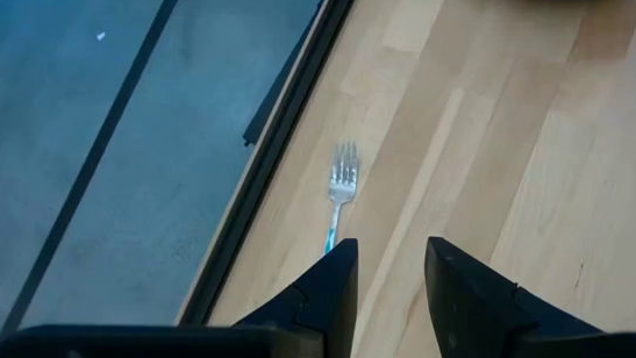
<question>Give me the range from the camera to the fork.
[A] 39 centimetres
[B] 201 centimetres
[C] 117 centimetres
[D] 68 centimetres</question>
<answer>A</answer>
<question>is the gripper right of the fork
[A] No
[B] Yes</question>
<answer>B</answer>
